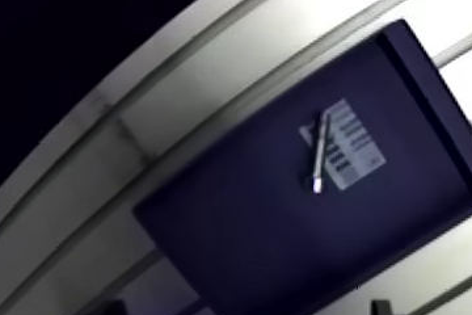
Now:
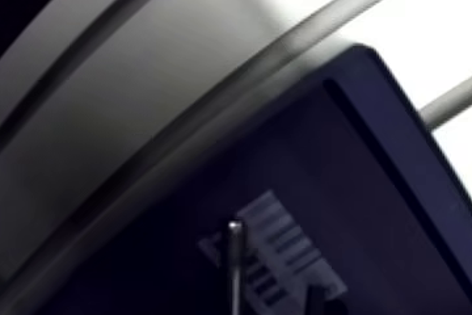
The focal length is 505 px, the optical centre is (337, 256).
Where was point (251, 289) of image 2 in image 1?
[327, 159]
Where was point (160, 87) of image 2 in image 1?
[283, 37]
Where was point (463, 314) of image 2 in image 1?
[457, 183]
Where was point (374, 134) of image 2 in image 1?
[405, 63]
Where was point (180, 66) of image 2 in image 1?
[296, 26]
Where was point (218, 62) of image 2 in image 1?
[318, 26]
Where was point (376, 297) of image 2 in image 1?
[404, 167]
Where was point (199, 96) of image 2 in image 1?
[306, 44]
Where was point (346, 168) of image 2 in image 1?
[388, 87]
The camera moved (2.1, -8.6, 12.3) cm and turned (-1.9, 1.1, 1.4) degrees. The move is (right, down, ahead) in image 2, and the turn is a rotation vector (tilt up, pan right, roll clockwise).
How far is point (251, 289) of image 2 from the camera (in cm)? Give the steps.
Same point in image 1: (327, 159)
Lens distortion: small
Corrected for the turn = (327, 159) rotated by (1.9, -1.1, -1.4) degrees = (315, 142)
Parallax in y = 142 − 289 = -147 px
Pixels from centre = 142 − 256 = -114 px
Depth = (focal length × move down − pixels from centre × move ahead) ÷ parallax = (505 × (-8.6) − (-114) × 12.3) ÷ (-147) = (-4343 − (-1402.2)) ÷ (-147) = -2940.8 ÷ (-147) = 20.0 cm
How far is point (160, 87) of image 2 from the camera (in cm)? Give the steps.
Same point in image 1: (283, 37)
Lens distortion: too large to triangulate
Depth by eye ≈ 16.5 cm
